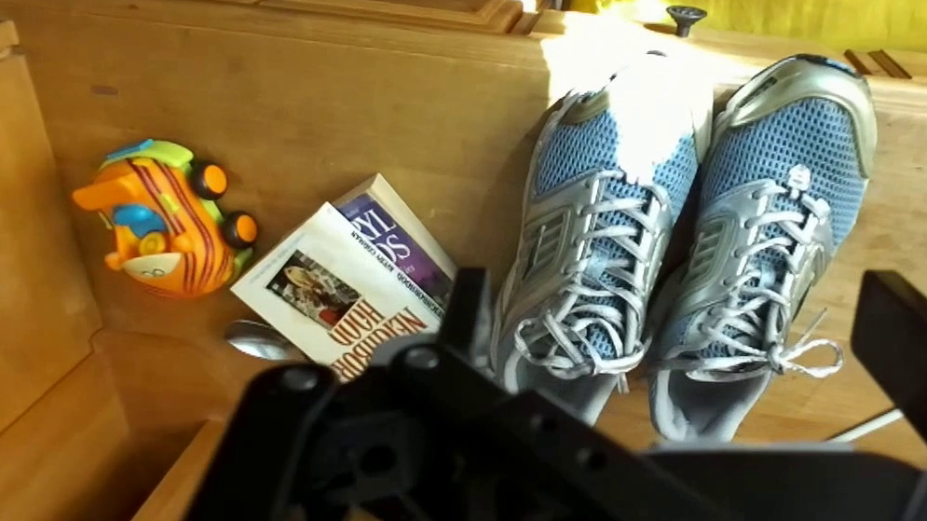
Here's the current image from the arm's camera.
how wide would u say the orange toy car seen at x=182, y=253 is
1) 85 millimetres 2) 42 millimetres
1)
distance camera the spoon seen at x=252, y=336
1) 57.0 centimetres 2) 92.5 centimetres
1)
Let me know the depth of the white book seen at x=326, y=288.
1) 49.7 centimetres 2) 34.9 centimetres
1)
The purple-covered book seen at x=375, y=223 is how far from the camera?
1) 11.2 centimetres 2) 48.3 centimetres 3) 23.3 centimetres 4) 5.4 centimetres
2)
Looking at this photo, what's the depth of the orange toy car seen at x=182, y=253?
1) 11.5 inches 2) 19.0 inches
2)
